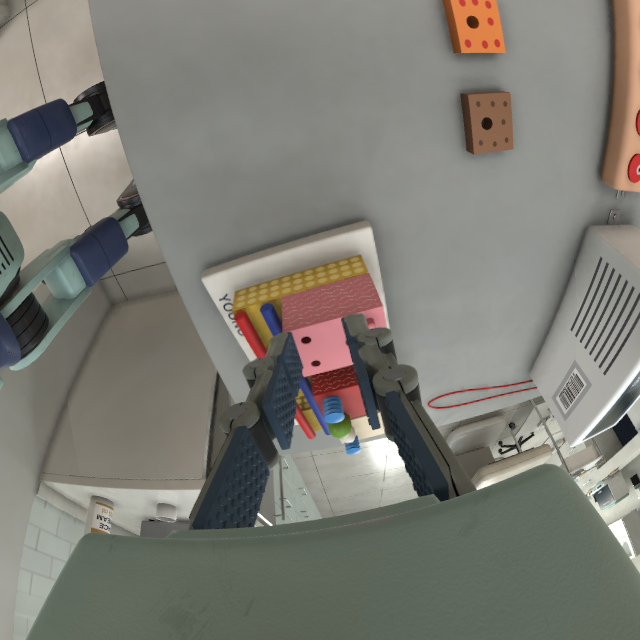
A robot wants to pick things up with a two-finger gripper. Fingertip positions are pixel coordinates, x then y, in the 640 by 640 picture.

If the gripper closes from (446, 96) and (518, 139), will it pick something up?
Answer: Yes

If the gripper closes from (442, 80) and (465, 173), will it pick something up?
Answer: No

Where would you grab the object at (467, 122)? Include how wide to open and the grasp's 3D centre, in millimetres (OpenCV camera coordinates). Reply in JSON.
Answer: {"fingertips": [[453, 125], [515, 119]], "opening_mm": 67, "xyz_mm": [145, -173, 223]}

